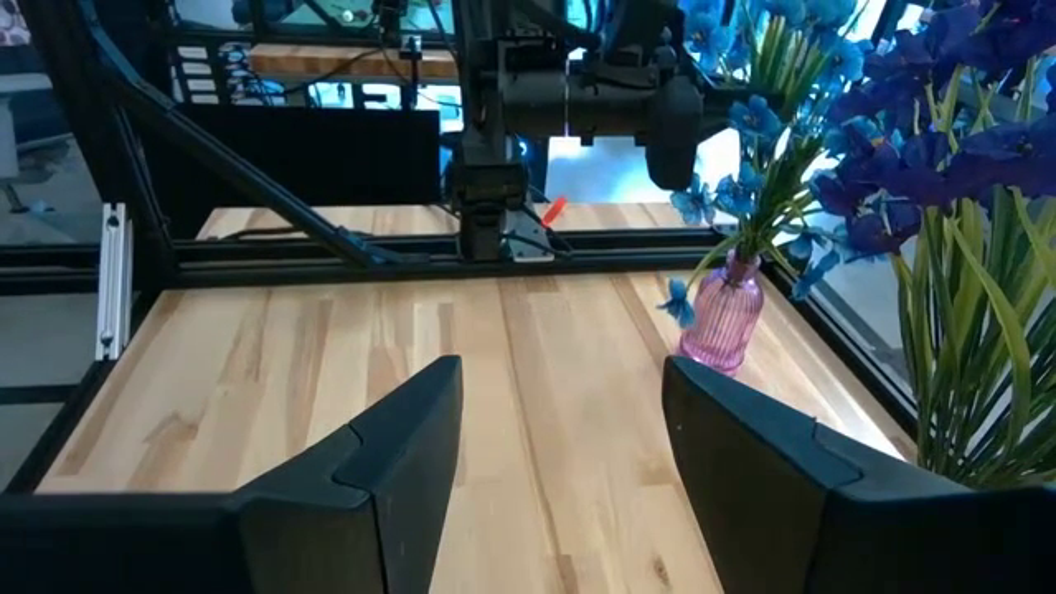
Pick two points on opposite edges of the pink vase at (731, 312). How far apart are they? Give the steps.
Real span ≈ 6.0 cm
Endpoints: (694, 299), (756, 321)
Span in the image = √((756 - 694)² + (321 - 299)²) = 66 px
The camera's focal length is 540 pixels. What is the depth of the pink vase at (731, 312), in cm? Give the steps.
Distance from the camera = focal length × real span / span in the image = 540 × 6.0 / 66 = 49.1 cm
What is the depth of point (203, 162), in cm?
51.9
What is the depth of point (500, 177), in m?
0.57
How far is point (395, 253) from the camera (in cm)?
64.4
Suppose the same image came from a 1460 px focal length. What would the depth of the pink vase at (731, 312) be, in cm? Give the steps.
Distance from the camera = focal length × real span / span in the image = 1460 × 6.0 / 66 = 132.7 cm
